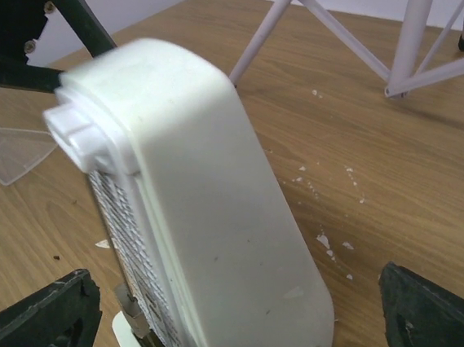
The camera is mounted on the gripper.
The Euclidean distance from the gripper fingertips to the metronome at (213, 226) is 1 inch.
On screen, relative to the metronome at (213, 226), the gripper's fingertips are lower.
